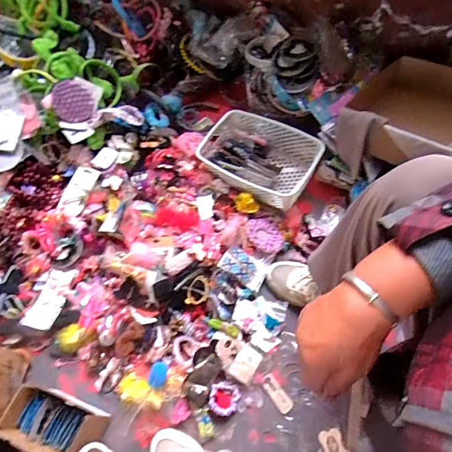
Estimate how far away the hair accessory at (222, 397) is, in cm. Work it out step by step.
Endpoints: (224, 381), (224, 417)
Real size ≈ 7.3 cm
Apparent size = 417 - 381 = 36 px
Focal length ≈ 350 px
Depth = focal length × real size / apparent size = 350 × 7.3 / 36 = 71.0 cm
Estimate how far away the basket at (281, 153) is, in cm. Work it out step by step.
Endpoints: (210, 129), (309, 181)
Real size ≈ 29.9 cm
Apparent size = √((309 - 210)² + (181 - 129)²) = 112 px
Depth = focal length × real size / apparent size = 350 × 29.9 / 112 = 93.4 cm
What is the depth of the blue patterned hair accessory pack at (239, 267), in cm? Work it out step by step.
Endpoints: (224, 253), (263, 281)
Real size ≈ 11.0 cm
Apparent size = √((263 - 224)² + (281 - 253)²) = 48 px
Depth = focal length × real size / apparent size = 350 × 11.0 / 48 = 80.2 cm
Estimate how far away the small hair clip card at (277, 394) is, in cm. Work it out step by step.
Endpoints: (264, 376), (290, 411)
Real size ≈ 8.8 cm
Apparent size = √((290 - 264)² + (411 - 376)²) = 44 px
Depth = focal length × real size / apparent size = 350 × 8.8 / 44 = 70.0 cm
